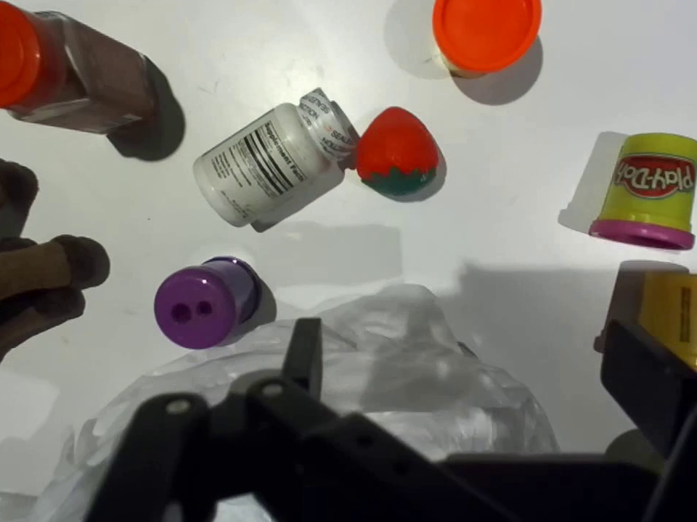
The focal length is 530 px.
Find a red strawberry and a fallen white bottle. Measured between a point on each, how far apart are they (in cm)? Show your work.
Red strawberry: at (397, 148), depth ≈ 27.2 cm
Fallen white bottle: at (261, 162), depth ≈ 27.6 cm
Offset in the image plane ≈ 7.1 cm
Depth offset = 27.6 − 27.2 = 0.4 cm
Total distance = √(offset in the image plane² + depth offset²) = √(7.1² + 0.4²) = 7.1 cm
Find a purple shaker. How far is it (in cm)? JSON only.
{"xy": [200, 304], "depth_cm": 28.5}
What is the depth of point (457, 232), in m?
0.323
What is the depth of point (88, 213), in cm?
34.1
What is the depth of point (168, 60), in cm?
32.2
